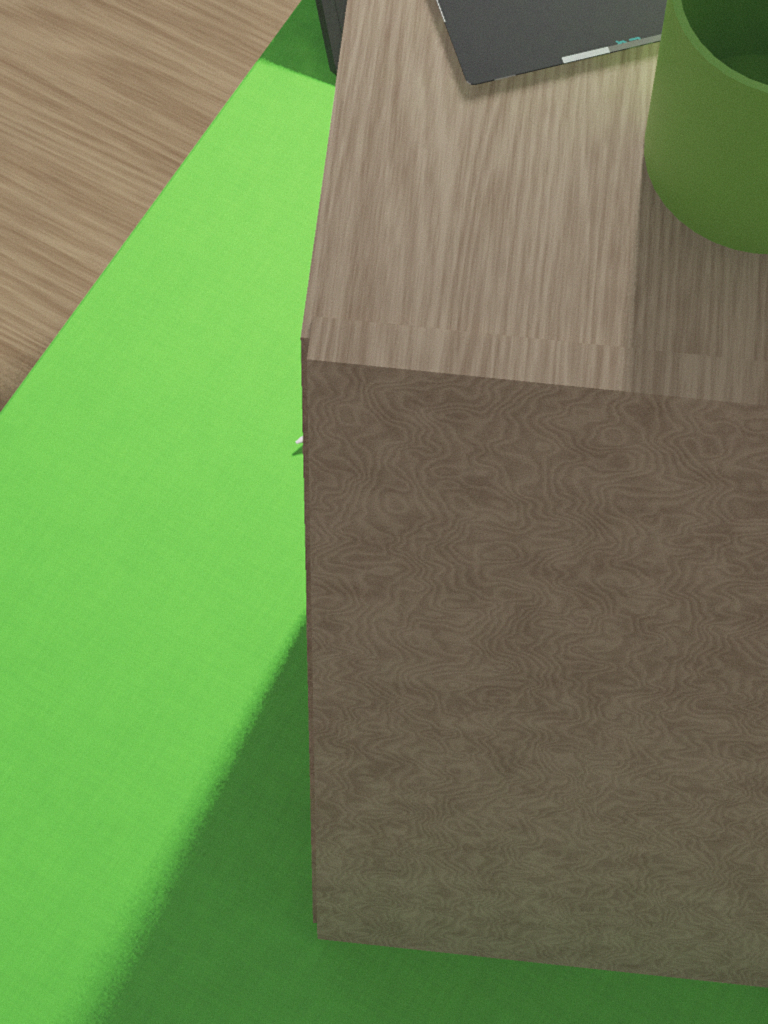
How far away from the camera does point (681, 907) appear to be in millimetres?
1496

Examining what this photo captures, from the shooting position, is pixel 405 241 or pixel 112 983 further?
pixel 112 983

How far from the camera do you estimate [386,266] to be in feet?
3.466

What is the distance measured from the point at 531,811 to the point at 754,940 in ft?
0.639

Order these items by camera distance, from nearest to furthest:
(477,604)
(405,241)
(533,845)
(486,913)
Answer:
(405,241)
(477,604)
(533,845)
(486,913)

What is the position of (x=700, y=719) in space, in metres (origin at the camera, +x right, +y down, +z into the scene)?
(0.139, 0.091, 1.282)

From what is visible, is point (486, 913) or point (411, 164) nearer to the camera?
point (411, 164)

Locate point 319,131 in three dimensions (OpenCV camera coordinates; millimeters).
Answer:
(-41, -240, 1844)

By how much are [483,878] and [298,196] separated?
1.698 feet

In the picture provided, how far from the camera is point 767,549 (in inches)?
44.50

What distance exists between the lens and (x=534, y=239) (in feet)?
3.486

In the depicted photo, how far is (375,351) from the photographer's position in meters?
1.040

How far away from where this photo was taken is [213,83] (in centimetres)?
266.1

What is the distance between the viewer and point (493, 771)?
1361 mm

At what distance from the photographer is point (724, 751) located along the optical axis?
4.299 feet

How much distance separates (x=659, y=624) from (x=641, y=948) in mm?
405

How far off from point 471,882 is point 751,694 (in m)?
0.291

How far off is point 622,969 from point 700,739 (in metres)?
0.327

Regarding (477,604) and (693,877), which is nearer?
(477,604)

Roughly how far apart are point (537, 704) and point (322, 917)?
32.9 centimetres

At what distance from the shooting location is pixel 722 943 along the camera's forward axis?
5.045ft

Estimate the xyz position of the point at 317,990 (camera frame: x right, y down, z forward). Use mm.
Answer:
(-36, 260, 1589)

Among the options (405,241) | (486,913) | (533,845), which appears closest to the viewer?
(405,241)
